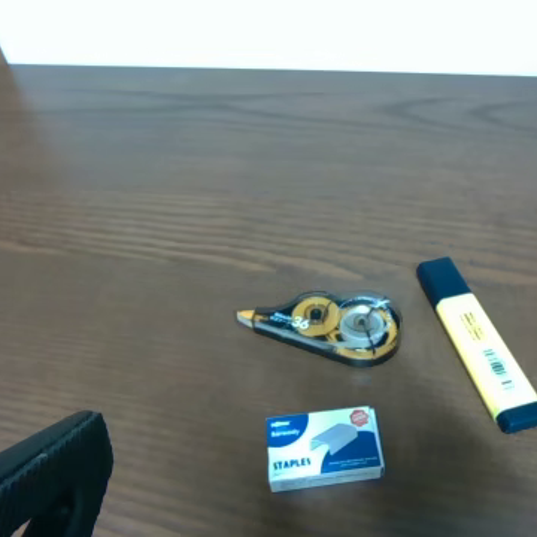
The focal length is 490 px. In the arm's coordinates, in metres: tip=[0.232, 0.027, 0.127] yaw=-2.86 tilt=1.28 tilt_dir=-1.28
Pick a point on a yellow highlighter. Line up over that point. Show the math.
Yellow highlighter: pixel (504, 387)
Going straight down, the gripper lands: below the image
Error right in the image ≈ 0.086 m
Error up in the image ≈ 0.091 m
Image right, in the arm's axes = (cos(yaw), sin(yaw)) = (cos(-2.86), sin(-2.86)) = (-0.961, -0.278)
Image up, in the arm's axes = (-sin(yaw), cos(yaw)) = (0.278, -0.961)
Move = error right × image right + error up × image up = 0.086 × (-0.961, -0.278) + 0.091 × (0.278, -0.961) = (-0.057, -0.111) m
New position = tip + move = (0.232, 0.027) + (-0.057, -0.111) = (0.175, -0.084) m
Length of the move = √((-0.057)² + (-0.111)²) = 0.125 m
Lined up before moving (within 0.02 m)? 0.125 ≥ 0.02, so no
